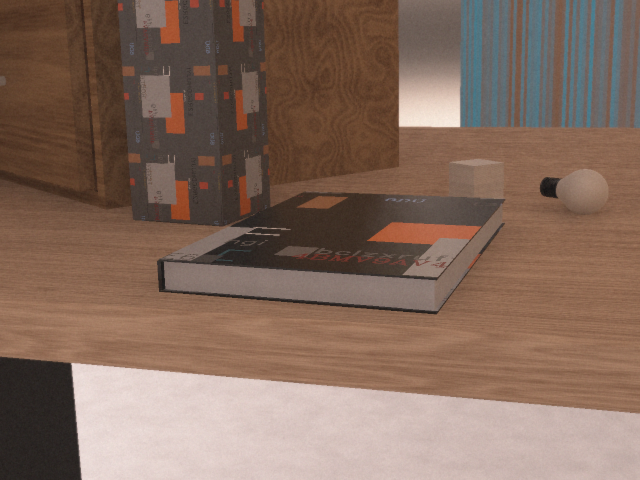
Which of the spot at (356,103) and the cube near (476,179) is at the greater distance from the camera?
Answer: the spot at (356,103)
From where this photo was taken, how far away is the bulb near (578,191) (mm)? A rough figure will do.
Answer: 582 mm
Distance of the spot at (186,370) from camera < 300 mm? True or false?
Answer: false
